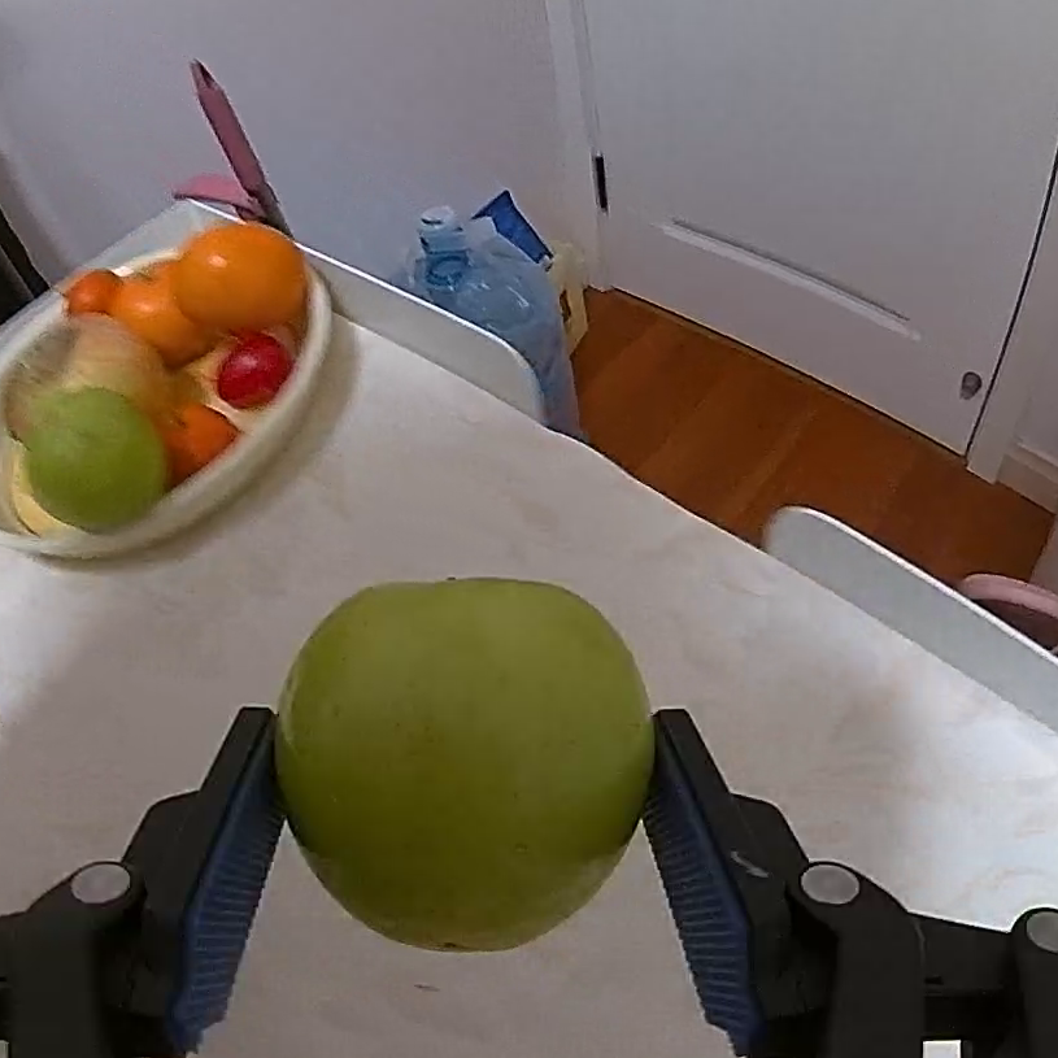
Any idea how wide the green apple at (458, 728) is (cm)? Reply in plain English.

Looks like 4.8 centimetres.

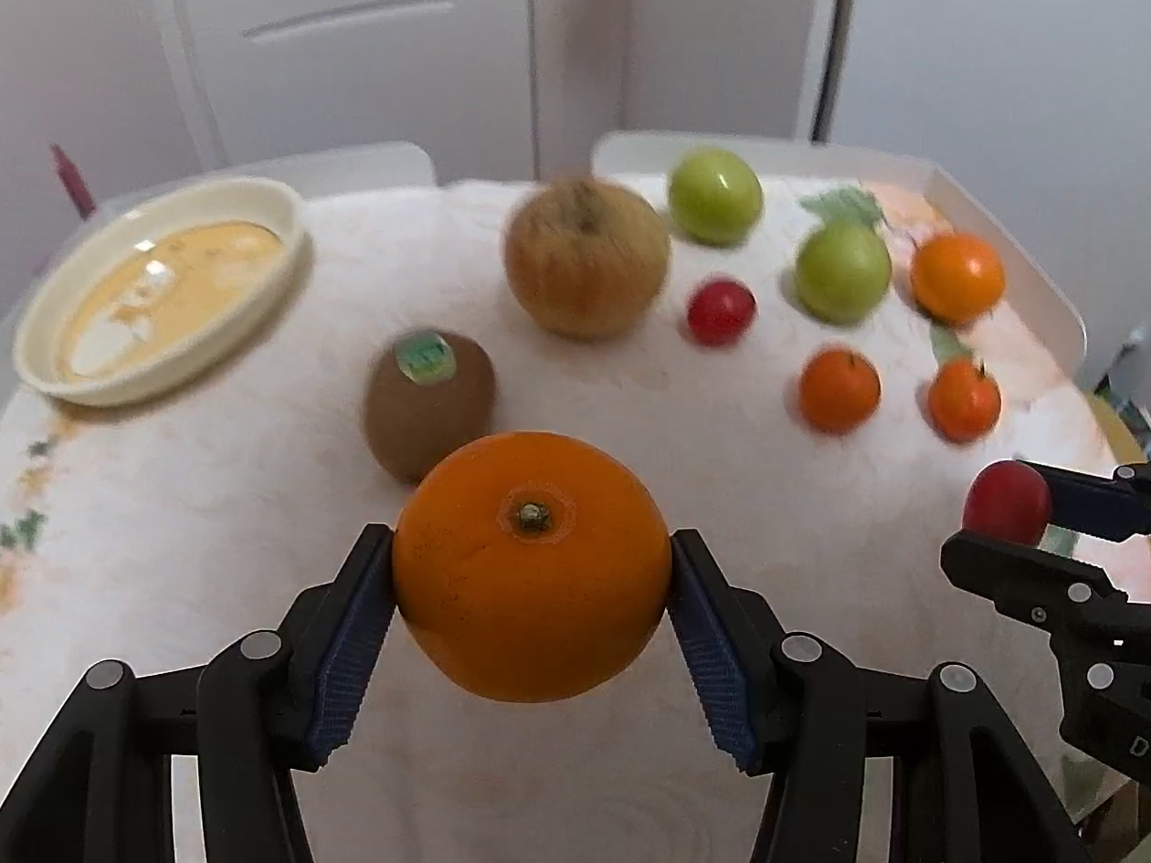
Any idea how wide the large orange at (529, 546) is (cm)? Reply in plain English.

Looks like 5.1 centimetres.

